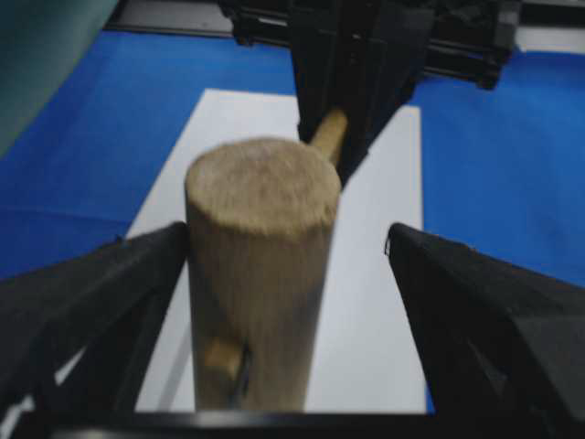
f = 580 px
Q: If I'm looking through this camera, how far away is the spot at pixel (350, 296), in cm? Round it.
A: 39 centimeters
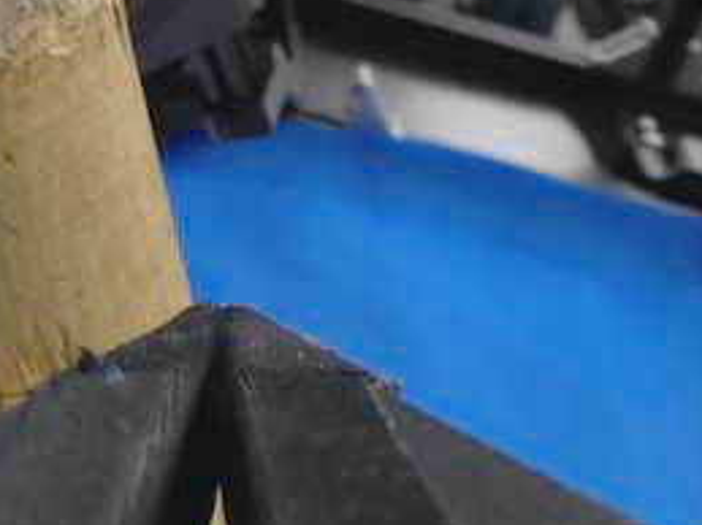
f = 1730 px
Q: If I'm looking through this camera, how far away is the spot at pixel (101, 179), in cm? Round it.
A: 22 centimeters
